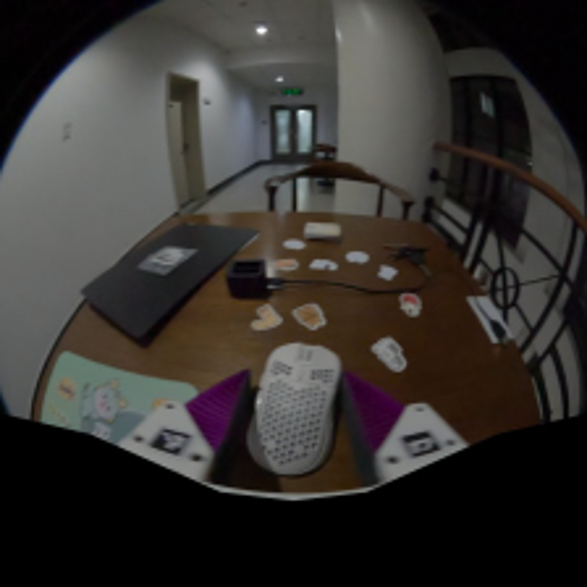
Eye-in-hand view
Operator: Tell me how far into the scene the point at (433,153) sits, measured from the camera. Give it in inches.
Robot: 38.8 in
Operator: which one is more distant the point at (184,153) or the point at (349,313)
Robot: the point at (184,153)
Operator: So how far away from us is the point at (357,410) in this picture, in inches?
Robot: 4.0 in
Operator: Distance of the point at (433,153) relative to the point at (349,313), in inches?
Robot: 53.7 in
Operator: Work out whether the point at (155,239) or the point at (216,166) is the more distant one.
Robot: the point at (216,166)
